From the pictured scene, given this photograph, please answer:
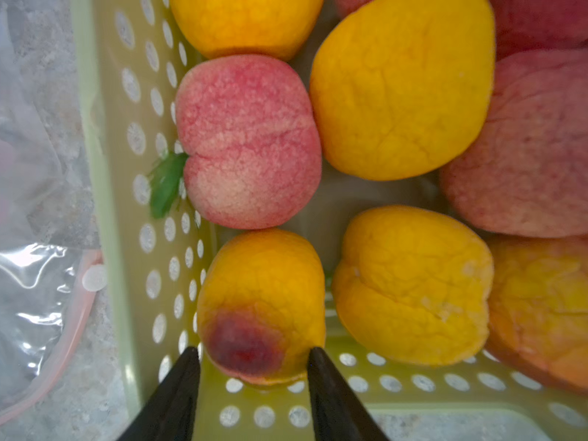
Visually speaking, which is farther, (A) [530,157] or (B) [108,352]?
(B) [108,352]

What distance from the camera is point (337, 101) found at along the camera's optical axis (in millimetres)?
96

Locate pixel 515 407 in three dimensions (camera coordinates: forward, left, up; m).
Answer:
(0.116, -0.088, -0.071)

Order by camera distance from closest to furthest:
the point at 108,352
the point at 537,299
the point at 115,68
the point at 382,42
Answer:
the point at 115,68 → the point at 382,42 → the point at 537,299 → the point at 108,352

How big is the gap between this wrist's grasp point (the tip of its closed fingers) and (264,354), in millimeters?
10

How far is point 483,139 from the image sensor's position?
0.105 meters

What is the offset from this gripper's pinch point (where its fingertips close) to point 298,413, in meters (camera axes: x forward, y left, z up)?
(0.006, -0.016, -0.022)

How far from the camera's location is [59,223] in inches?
5.31

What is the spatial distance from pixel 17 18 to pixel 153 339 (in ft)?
0.634

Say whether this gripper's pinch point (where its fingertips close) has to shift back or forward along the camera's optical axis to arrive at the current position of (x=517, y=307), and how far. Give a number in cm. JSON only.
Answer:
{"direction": "forward", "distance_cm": 2.0}

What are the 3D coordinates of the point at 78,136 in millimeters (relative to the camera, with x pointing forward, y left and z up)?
(132, 131, 48)

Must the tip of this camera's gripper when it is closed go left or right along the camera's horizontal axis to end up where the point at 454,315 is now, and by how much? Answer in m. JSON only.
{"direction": "right", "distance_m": 0.074}

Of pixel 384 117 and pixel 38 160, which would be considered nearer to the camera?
pixel 384 117

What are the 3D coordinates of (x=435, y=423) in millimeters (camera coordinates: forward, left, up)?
(176, -89, -121)

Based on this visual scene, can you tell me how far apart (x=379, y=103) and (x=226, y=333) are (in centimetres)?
9.3

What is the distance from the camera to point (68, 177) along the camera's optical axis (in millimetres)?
133

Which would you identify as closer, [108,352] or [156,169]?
[156,169]

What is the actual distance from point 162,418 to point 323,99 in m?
0.109

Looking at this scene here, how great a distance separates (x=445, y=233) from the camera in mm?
107

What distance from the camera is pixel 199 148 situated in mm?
89

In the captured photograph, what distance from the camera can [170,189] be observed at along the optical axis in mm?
88

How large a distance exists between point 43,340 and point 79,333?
0.026m

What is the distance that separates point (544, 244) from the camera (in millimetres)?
112

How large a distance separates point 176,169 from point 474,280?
12.1 centimetres

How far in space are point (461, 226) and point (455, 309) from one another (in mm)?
30

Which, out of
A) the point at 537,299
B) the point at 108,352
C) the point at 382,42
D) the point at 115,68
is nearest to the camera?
the point at 115,68

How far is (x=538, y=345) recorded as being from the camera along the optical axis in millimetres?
110
